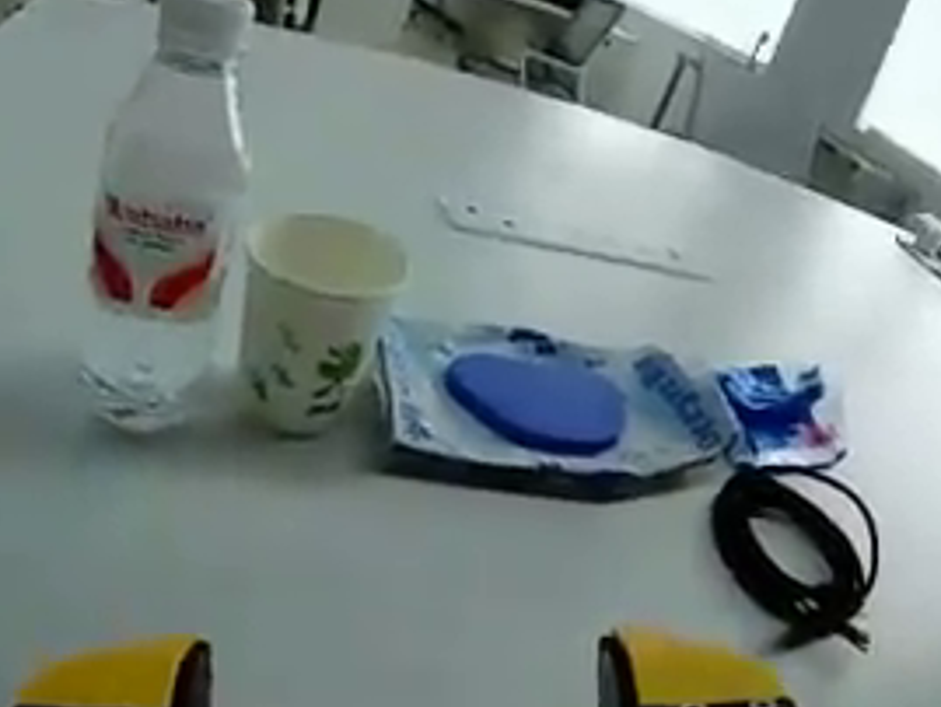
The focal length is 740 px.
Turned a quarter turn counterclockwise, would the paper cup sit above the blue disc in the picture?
no
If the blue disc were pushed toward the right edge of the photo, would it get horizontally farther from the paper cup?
yes
